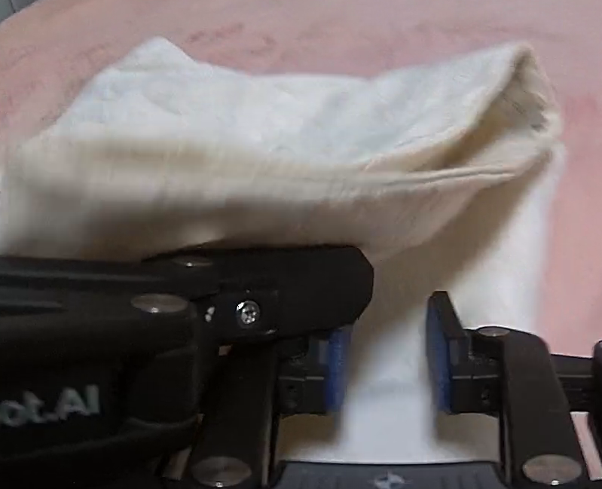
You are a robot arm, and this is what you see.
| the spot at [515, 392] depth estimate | 7.6 cm |
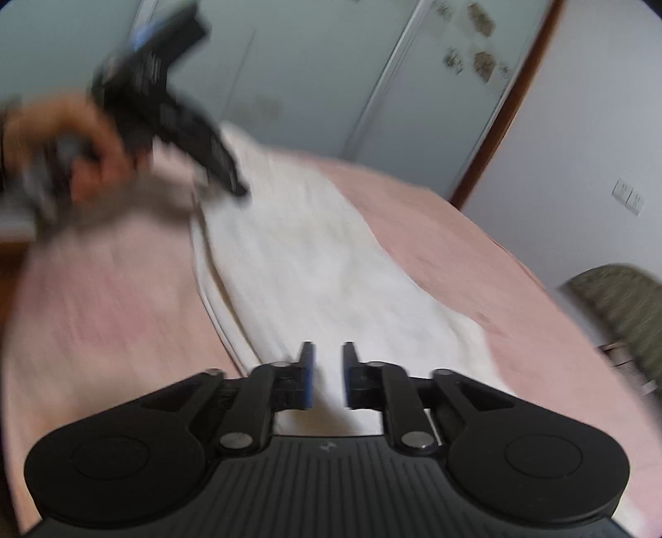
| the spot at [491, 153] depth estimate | 140.8 cm |
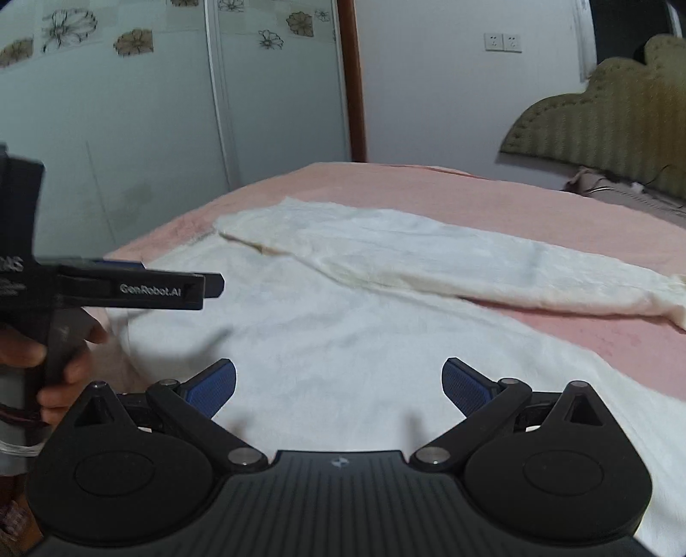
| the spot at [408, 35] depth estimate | 121.0 cm |
